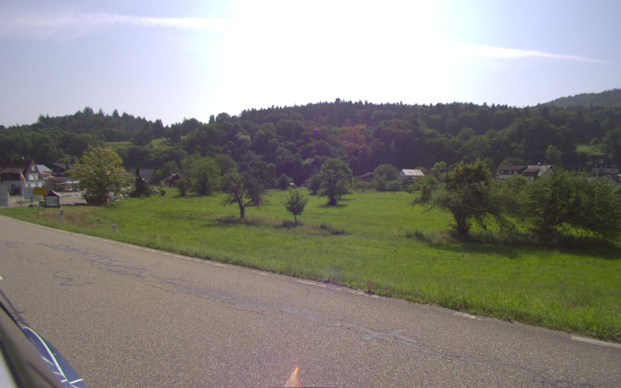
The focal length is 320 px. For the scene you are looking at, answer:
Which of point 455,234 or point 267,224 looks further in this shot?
point 267,224

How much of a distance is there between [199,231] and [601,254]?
125ft

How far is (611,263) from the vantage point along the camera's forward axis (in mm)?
22393

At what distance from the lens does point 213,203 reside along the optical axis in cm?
7614

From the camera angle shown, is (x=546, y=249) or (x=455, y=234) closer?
(x=546, y=249)

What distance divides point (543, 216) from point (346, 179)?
1687 inches

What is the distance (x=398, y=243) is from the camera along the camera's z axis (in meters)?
31.5

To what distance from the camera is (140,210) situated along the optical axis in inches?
2285

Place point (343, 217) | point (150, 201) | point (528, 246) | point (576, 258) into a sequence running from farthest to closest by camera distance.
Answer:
1. point (150, 201)
2. point (343, 217)
3. point (528, 246)
4. point (576, 258)

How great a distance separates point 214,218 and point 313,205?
3082cm

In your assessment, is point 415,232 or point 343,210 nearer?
point 415,232

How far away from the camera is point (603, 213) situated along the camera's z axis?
28968mm

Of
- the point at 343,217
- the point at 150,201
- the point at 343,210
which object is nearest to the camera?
the point at 343,217

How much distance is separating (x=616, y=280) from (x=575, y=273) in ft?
5.47

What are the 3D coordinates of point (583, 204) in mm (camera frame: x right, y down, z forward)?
(24958, 992, 28945)

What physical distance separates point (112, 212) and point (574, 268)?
57.7 metres

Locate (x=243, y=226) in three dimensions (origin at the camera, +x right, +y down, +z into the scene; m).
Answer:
(-8.00, 4.20, 41.61)

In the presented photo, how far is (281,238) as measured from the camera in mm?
33490

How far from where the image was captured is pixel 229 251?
84.8 ft

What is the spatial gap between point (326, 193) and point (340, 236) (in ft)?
115

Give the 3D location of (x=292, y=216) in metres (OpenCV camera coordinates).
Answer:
(-2.03, 3.64, 51.23)

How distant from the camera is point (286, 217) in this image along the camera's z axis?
5054cm

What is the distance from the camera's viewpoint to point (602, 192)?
29.2 meters
